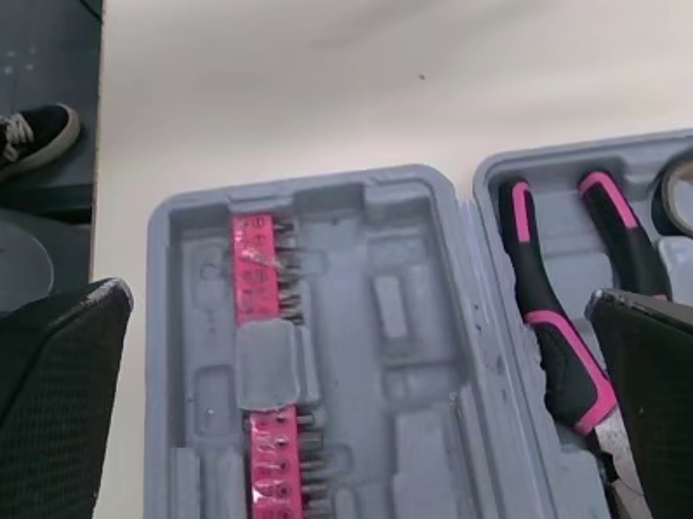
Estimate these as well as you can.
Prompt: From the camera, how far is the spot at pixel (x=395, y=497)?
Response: approx. 8.7 in

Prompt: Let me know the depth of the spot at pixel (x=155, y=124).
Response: approx. 12.4 in

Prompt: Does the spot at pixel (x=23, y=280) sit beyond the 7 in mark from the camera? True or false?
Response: true

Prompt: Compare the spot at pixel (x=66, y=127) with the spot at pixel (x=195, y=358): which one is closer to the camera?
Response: the spot at pixel (x=195, y=358)

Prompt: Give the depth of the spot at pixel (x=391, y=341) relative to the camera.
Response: approx. 9.8 in

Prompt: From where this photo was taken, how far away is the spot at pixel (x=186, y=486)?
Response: approx. 8.9 in

